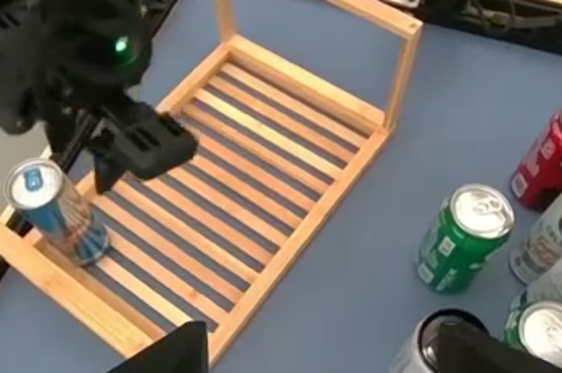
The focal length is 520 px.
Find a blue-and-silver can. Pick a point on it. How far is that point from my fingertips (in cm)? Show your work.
Where the fingertips would meet: at (323, 345), depth: about 11.0 cm
Blue-and-silver can: at (58, 209), depth: about 46.3 cm
Ahead = object depth - fingertip depth = 46.3 - 11.0 = 35.3 cm
Right of the fingertips: about -20.3 cm
Down from the fingertips: about -5.9 cm
Straight-line distance = sqrt(ahead^2 + right^2 + down^2) = sqrt(35.3^2 + (-20.3)^2 + (-5.9)^2) = 41.1 cm
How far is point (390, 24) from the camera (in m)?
0.503
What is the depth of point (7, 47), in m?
0.306
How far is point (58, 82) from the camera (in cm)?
32.4
